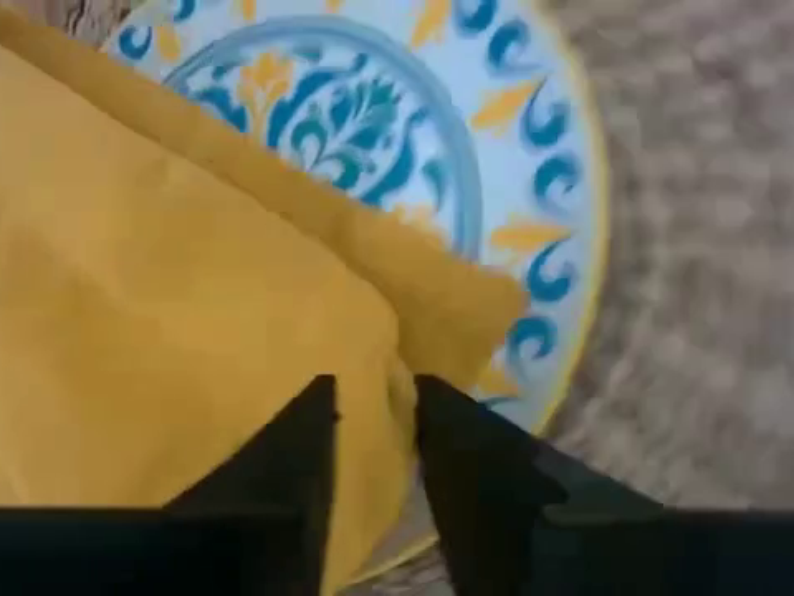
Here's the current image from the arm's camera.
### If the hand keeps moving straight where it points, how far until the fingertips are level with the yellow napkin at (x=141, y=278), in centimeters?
7.6

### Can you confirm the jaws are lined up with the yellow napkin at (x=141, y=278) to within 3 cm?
No.

